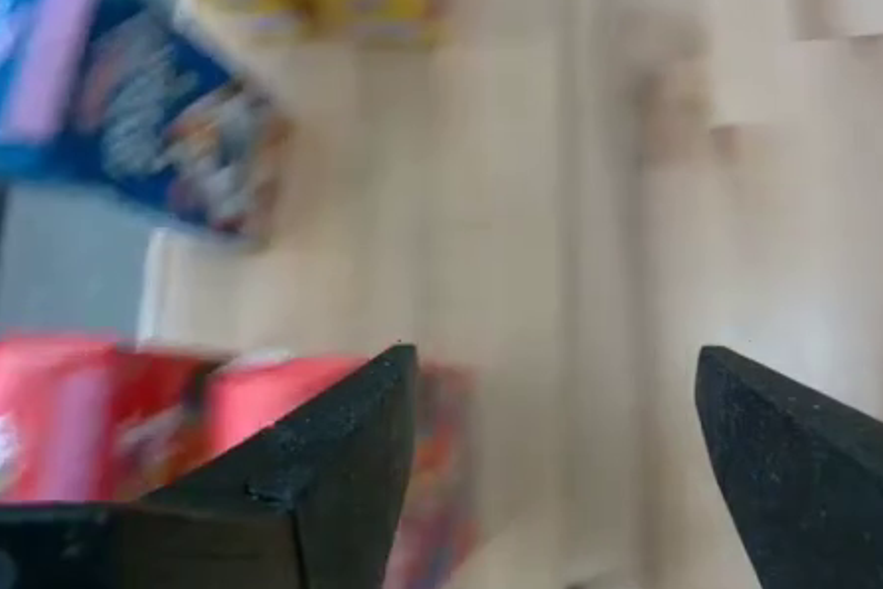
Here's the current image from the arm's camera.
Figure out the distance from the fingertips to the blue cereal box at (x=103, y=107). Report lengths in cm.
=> 18.3 centimetres
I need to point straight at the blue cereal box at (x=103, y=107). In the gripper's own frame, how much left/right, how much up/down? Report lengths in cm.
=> 14.0 centimetres to the left; 3.2 centimetres up
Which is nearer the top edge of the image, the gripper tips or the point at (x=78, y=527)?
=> the gripper tips
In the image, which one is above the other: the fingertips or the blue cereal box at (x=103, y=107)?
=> the blue cereal box at (x=103, y=107)
